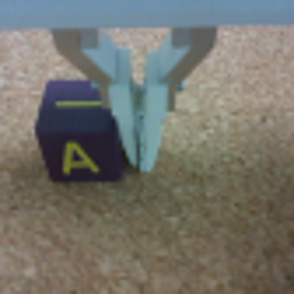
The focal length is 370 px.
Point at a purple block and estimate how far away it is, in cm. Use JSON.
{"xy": [78, 141], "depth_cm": 15.3}
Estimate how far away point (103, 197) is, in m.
0.172
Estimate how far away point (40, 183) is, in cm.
17.6
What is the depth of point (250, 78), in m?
0.235
